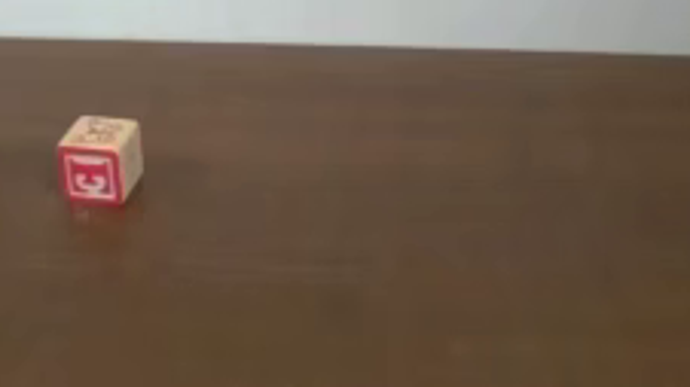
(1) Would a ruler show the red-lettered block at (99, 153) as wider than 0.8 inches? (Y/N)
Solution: Y
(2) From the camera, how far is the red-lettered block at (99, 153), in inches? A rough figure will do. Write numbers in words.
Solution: eighteen inches
